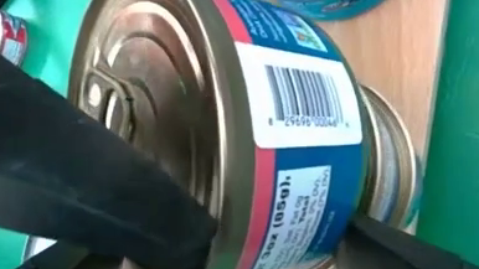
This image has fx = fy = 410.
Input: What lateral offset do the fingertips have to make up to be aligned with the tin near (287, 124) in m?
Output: 0.010 m right.
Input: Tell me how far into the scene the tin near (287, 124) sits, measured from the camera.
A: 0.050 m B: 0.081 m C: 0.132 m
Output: B
